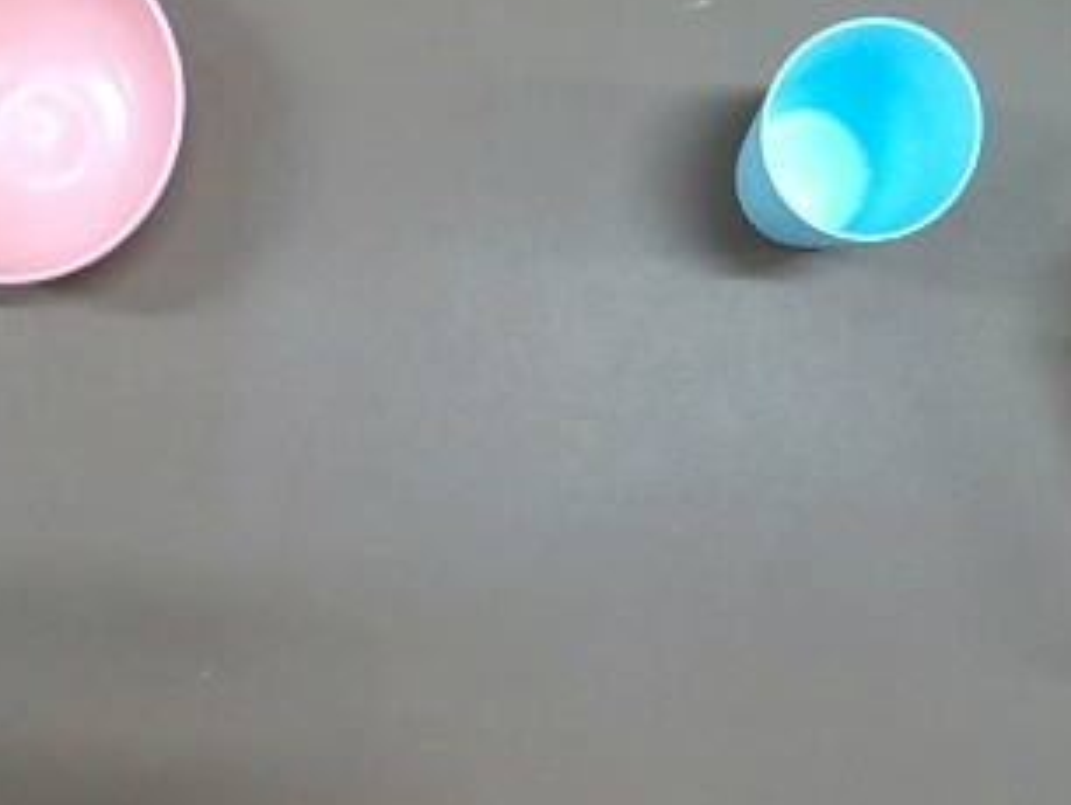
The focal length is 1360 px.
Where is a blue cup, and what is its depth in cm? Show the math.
Pixel: (866, 134)
Opposite edges: (859, 19), (859, 243)
Size in the image = 243 - 19 = 224 px
True size ≈ 8.4 cm
Depth = focal length × true size / size in the image = 1360 × 8.4 / 224 = 51.0 cm
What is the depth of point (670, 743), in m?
0.565
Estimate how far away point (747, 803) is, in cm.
56.7
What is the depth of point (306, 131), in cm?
54.3
